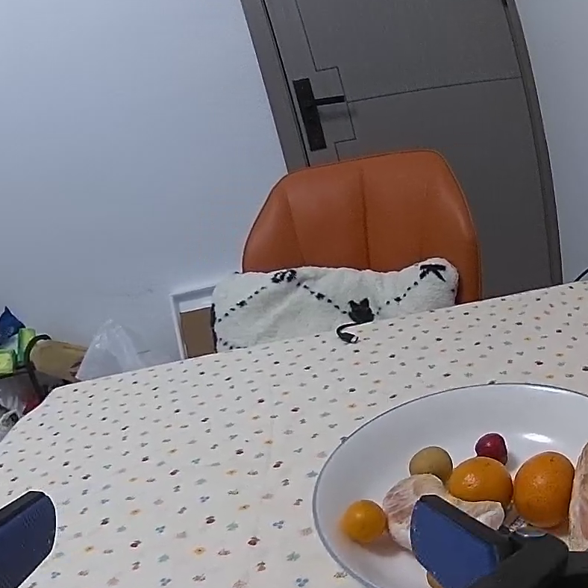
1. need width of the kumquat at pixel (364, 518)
2.5 cm
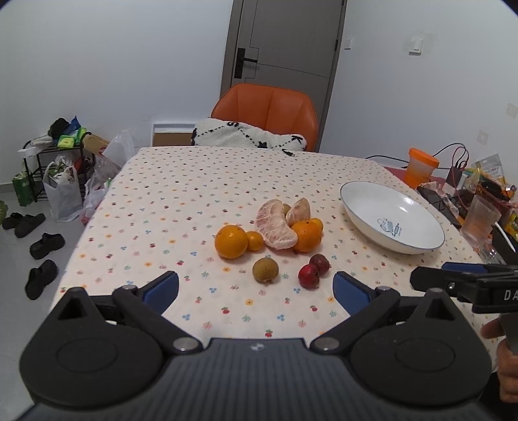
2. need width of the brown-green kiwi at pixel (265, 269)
2.8 cm
